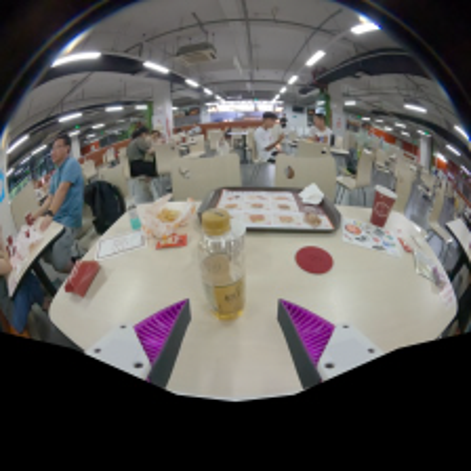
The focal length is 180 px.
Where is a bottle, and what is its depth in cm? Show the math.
Pixel: (221, 247)
Edge pixels: (200, 263), (242, 263)
Apparent size = 242 - 200 = 42 px
Real size ≈ 4.9 cm
Depth = focal length × real size / apparent size = 180 × 4.9 / 42 = 21.0 cm
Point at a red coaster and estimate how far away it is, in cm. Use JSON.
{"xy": [310, 259], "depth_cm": 38.3}
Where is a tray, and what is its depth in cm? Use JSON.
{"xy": [211, 200], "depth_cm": 60.6}
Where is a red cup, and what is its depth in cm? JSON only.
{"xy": [385, 198], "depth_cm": 42.0}
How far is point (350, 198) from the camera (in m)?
2.479
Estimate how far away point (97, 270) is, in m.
0.343
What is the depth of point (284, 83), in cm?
488.0
